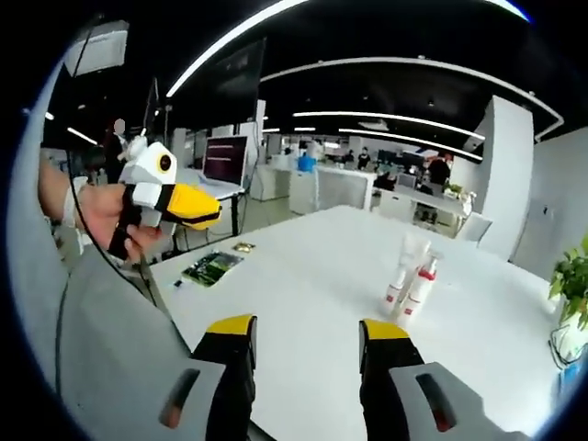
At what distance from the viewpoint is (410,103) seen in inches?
122.83

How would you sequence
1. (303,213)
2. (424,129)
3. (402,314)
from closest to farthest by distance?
(402,314)
(303,213)
(424,129)

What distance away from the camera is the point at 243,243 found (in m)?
0.632

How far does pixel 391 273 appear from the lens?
539mm

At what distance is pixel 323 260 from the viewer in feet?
1.908

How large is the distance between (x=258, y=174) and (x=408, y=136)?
432.9 cm

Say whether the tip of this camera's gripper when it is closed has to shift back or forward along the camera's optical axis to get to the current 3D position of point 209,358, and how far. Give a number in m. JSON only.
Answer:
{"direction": "back", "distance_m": 0.074}

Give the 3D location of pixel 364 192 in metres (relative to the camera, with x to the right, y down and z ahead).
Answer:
(0.394, -0.262, 1.280)

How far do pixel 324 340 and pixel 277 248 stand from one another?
36.7cm

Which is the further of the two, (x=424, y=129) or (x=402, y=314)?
(x=424, y=129)

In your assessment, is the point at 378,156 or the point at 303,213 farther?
the point at 378,156

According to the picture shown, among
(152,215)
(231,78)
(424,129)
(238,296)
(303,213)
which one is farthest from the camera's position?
(424,129)

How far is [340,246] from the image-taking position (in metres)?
0.683

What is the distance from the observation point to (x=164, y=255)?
1440 millimetres

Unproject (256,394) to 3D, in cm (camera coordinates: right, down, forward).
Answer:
(-7.1, 23.3, 19.6)

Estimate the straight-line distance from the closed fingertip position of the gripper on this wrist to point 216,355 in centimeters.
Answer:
8.5

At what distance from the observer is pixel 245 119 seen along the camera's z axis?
0.579 metres

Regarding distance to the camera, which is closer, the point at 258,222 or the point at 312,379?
the point at 312,379

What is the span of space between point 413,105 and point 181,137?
5.773m

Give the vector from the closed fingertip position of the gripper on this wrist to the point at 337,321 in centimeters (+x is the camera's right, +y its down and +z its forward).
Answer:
(5.0, 12.6, 23.0)

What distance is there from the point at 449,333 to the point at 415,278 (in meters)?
0.179

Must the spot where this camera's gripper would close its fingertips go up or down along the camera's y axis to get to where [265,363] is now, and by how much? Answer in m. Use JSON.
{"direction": "down", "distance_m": 0.156}

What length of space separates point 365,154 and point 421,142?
5.920 feet

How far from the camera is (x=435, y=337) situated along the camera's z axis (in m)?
0.302

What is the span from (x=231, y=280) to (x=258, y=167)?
356.9 centimetres

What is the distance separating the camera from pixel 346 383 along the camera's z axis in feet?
0.743

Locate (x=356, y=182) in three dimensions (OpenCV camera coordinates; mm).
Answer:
(338, -326, 1257)
